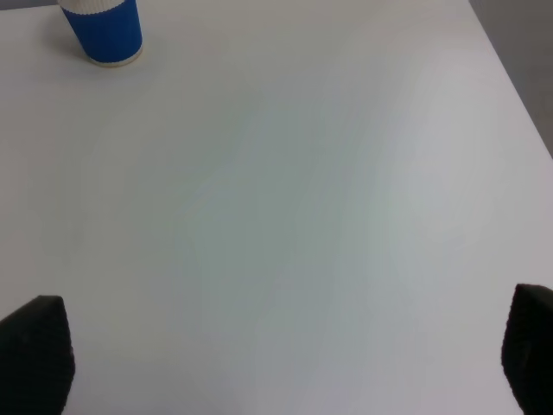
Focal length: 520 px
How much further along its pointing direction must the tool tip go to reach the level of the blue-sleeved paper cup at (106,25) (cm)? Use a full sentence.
Along the tool axis, the blue-sleeved paper cup at (106,25) sits beyond the tool tip by 40 cm.

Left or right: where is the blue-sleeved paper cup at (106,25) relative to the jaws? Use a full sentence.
In the photo, the blue-sleeved paper cup at (106,25) is found to the left of the gripper.

